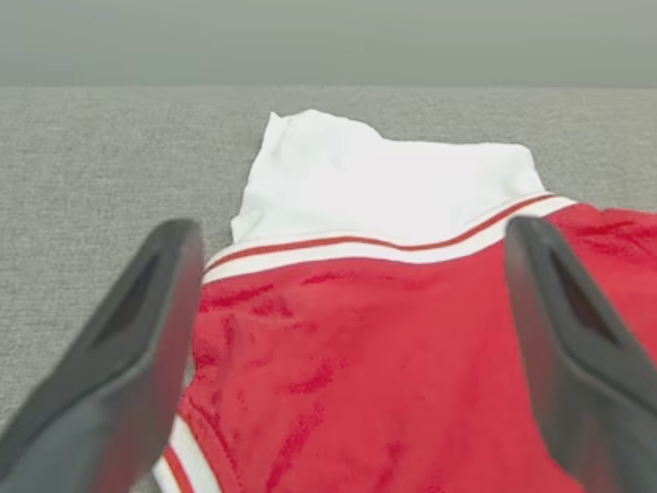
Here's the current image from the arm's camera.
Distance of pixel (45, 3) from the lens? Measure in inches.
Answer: 25.0
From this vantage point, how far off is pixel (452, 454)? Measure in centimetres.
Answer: 24.1
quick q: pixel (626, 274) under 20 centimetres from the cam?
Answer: no
